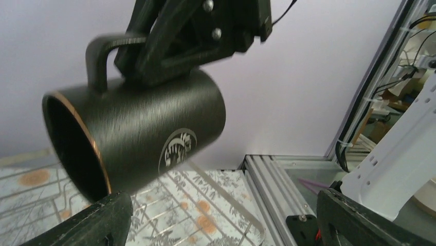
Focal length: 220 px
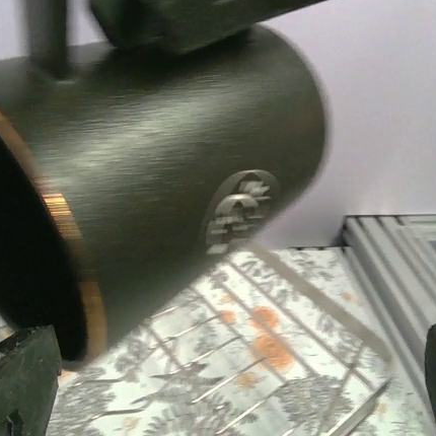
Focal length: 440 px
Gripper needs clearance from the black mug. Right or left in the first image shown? Right
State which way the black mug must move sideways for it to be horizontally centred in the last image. Right
